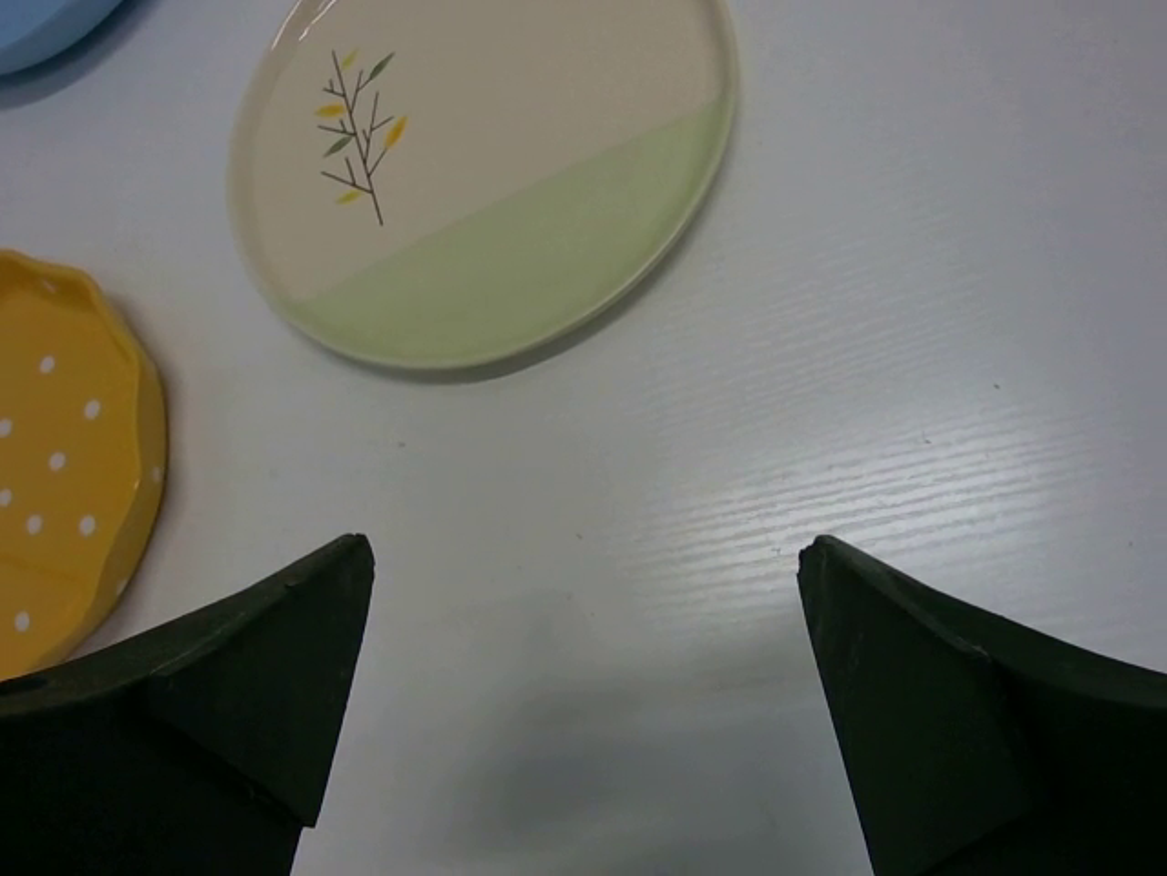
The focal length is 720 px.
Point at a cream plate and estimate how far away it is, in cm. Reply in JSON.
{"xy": [460, 174], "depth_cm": 27.6}
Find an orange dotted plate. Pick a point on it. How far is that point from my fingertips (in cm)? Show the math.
Where the fingertips would meet: pixel (583, 551), depth ≈ 14.9 cm
Orange dotted plate: pixel (82, 415), depth ≈ 29.5 cm
Forward = object depth - fingertip depth = 29.5 - 14.9 = 14.6 cm
Right of the fingertips ≈ -21.1 cm
Down from the fingertips ≈ -3.5 cm
Straight-line distance = sqrt(forward^2 + right^2 + down^2) = sqrt(14.6^2 + (-21.1)^2 + (-3.5)^2) = 25.9 cm
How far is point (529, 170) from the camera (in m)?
0.27
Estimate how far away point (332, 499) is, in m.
0.27
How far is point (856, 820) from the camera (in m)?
0.20
